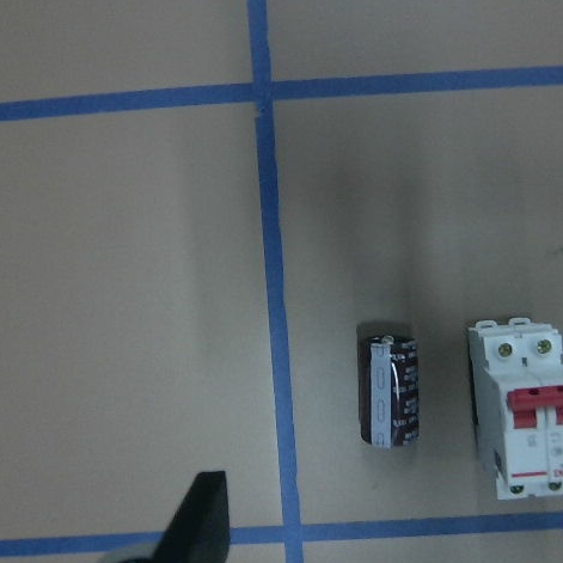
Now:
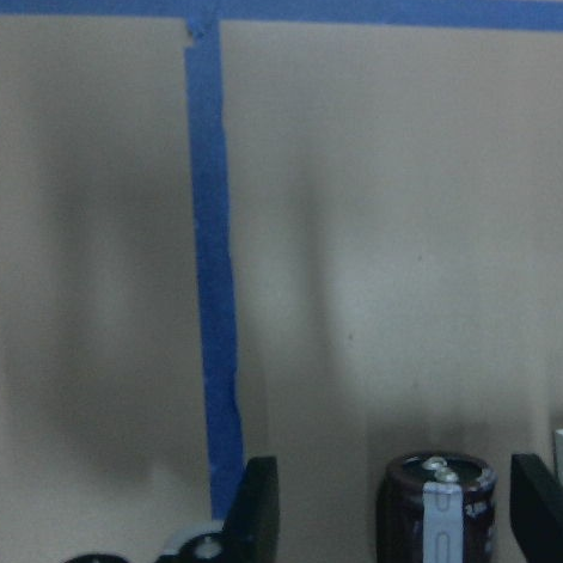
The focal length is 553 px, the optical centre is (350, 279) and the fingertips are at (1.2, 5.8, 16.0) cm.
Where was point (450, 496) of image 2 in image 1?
[383, 348]
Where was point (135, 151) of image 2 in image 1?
[230, 173]
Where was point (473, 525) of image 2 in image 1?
[397, 365]
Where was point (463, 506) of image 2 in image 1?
[390, 354]
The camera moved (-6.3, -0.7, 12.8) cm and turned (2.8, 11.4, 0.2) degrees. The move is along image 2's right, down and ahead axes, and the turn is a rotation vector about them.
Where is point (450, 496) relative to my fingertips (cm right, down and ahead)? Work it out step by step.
Match in image 1: (383, 348)
Lens distortion: small
Without the rotation = (383, 348) rotated by (-2.8, -11.4, -0.2) degrees = (273, 376)
Parallax in x = 273 - 450 = -177 px
Pixels from centre = 273 - 350 = -77 px
Depth = (focal length × move right - pixels from centre × move ahead) / parallax = (553 × (-6.3) - (-77) × 12.8) / (-177) = (-3483.9 - (-985.6)) / (-177) = -2498.3 / (-177) = 14.1 cm
Right of the camera = (x - centre x) × depth / focal length = (450 - 350) × 14.1 / 553 = 2.5 cm
Down from the camera = (y - centre y) × depth / focal length = (496 - 279) × 14.1 / 553 = 5.5 cm
Offset = (right, down, depth) - fingertips = (2.5, 5.5, 14.1) - (1.2, 5.8, 16.0) = (1.3, -0.3, -1.9) cm
Between the fingers? yes
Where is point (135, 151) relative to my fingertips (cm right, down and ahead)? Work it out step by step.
Match in image 1: (230, 173)
Lens distortion: small
Without the rotation = (230, 173) rotated by (-2.8, -11.4, -0.2) degrees = (109, 195)
Parallax in y = 195 - 151 = 44 px
Pixels from centre = 195 - 279 = -84 px
Depth = (focal length × move down - pixels from centre × move ahead) / parallax = (553 × (-0.7) - (-84) × 12.8) / 44 = (-387.1 - (-1075.2)) / 44 = 688.1 / 44 = 15.6 cm
Right of the camera = (x - centre x) × depth / focal length = (135 - 350) × 15.6 / 553 = -6.1 cm
Down from the camera = (y - centre y) × depth / focal length = (151 - 279) × 15.6 / 553 = -3.6 cm
Offset = (right, down, depth) - fingertips = (-6.1, -3.6, 15.6) - (1.2, 5.8, 16.0) = (-7.3, -9.4, -0.4) cm
Between the fingers? no
